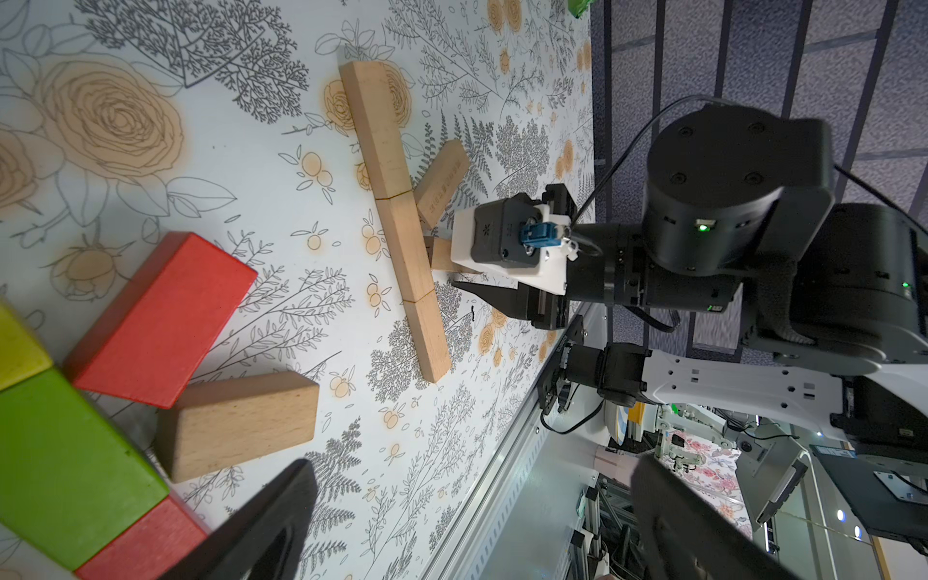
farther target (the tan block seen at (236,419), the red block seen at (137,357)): tan block
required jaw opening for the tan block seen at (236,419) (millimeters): 37
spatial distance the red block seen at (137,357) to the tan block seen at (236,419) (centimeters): 4.5
